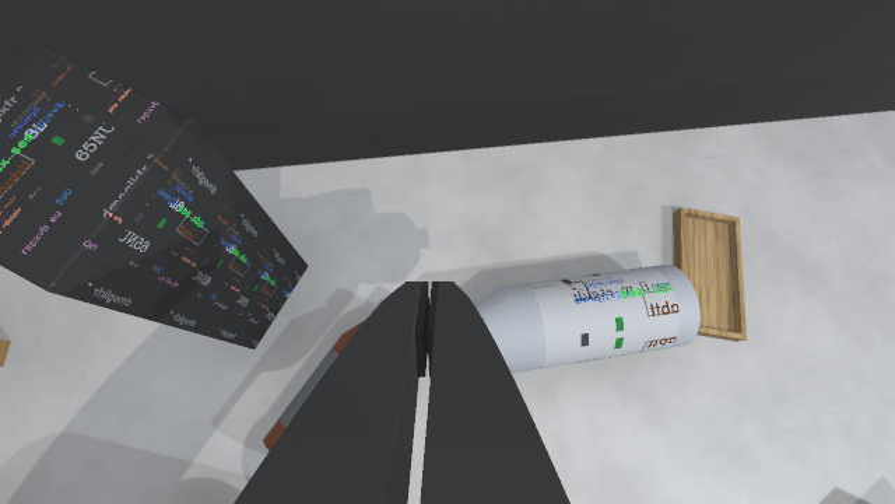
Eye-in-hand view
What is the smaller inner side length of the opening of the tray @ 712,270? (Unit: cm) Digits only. 4.3
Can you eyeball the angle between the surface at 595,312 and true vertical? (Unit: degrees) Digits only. 88
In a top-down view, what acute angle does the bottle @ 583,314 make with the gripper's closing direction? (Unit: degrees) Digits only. 9
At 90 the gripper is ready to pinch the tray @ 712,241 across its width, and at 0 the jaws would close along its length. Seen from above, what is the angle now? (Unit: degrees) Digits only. 82
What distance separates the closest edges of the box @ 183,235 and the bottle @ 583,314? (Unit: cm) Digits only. 9.8
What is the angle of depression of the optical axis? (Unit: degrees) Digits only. 72
